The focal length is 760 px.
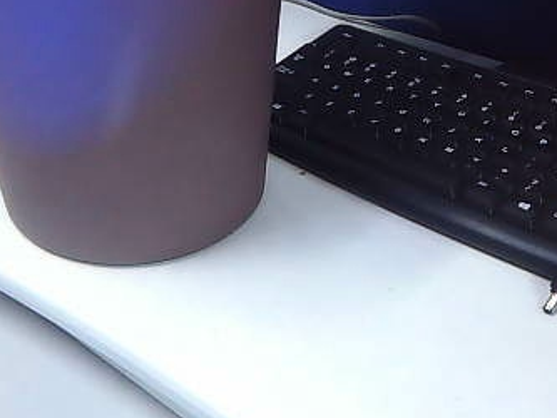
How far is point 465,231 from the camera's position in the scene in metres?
0.446

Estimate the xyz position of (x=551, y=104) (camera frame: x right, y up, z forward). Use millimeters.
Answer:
(179, 69, 514)

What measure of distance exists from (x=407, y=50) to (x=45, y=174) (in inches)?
12.01

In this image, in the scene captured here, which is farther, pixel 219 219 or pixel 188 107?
pixel 219 219

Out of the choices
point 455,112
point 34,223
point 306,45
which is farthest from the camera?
point 306,45

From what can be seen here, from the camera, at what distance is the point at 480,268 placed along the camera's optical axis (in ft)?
1.422

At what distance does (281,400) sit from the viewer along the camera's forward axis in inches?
13.96

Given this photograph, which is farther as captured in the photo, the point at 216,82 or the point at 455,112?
the point at 455,112

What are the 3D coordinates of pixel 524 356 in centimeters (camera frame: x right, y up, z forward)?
(12.0, -7.2, 37.9)

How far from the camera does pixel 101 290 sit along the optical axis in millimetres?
412

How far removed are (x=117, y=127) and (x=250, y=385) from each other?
0.140m

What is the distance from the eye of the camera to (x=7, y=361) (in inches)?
16.77

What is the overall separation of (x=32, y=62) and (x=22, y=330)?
17.6 centimetres

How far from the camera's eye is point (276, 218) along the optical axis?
470mm

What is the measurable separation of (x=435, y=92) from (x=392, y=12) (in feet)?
0.715

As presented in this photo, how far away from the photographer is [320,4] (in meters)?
0.778

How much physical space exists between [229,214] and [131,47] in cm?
13.1

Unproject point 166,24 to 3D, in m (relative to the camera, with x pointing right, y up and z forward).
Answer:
(-0.050, 0.083, 0.340)

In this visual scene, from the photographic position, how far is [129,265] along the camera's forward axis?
0.428 meters

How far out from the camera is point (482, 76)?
0.547 m

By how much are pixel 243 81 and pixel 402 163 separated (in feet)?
0.455

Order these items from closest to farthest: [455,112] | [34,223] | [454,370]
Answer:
[454,370], [34,223], [455,112]

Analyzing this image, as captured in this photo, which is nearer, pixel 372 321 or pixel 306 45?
pixel 372 321
